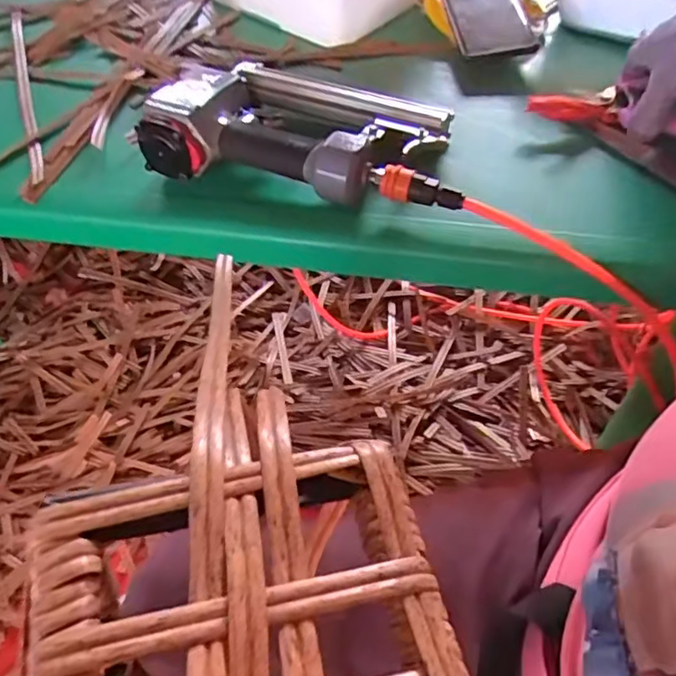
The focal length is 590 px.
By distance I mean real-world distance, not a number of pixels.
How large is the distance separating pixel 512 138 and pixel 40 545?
0.47 metres

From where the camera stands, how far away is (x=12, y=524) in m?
0.83

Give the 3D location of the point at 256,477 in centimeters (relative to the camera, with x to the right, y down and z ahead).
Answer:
(-3.0, 5.2, 21.9)

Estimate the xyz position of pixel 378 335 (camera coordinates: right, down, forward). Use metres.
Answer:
(0.067, -0.005, 0.971)

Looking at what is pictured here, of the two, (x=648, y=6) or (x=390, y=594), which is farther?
(x=648, y=6)

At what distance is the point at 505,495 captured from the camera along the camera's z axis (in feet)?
1.34

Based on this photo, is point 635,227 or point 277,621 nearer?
point 277,621

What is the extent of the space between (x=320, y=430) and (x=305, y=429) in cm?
2.3

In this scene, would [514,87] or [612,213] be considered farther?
[514,87]

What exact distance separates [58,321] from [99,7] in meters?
0.54

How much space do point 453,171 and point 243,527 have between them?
1.317 feet

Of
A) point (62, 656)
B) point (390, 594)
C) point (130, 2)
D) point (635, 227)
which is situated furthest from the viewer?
point (130, 2)

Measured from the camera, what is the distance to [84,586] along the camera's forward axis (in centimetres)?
18.7

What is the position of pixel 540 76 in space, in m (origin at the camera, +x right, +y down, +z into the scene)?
(0.212, -0.273, 0.617)

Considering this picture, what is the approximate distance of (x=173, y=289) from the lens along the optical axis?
1.08 m

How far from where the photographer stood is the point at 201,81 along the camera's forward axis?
1.706ft

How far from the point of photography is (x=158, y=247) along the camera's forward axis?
52.2 centimetres

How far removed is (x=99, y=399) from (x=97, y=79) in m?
0.49

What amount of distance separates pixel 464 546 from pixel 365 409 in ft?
1.62

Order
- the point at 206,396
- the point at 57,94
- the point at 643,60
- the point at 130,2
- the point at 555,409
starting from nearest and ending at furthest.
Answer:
the point at 206,396, the point at 643,60, the point at 57,94, the point at 130,2, the point at 555,409

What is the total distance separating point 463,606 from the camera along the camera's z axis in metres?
0.37

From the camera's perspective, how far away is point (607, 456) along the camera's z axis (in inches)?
17.30

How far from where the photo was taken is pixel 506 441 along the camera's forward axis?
845mm
